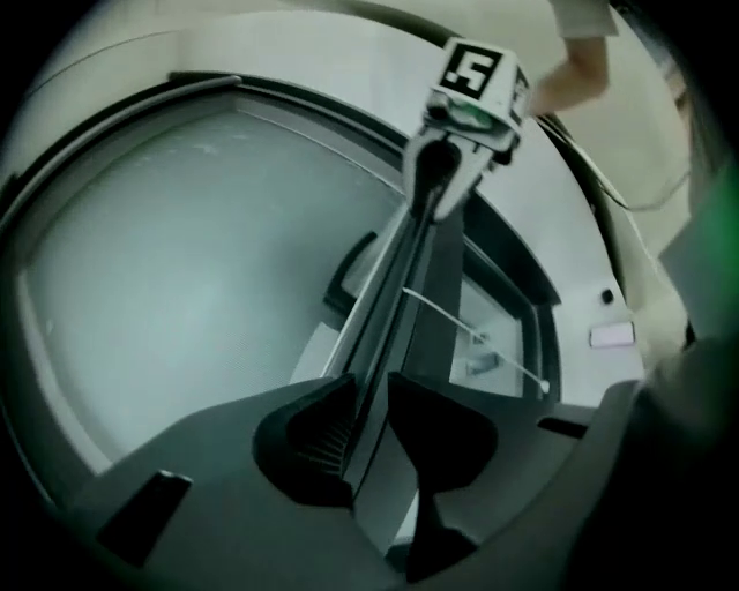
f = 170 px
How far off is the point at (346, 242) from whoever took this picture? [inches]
Roughly 10.7 in.
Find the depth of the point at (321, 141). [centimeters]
36.8 cm from the camera.
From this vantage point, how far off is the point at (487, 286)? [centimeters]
That's 56.5 cm.
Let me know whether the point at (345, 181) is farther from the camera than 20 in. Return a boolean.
False
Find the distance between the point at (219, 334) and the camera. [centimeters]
Looks like 15.0 cm.
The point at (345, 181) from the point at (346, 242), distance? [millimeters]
approx 175 mm
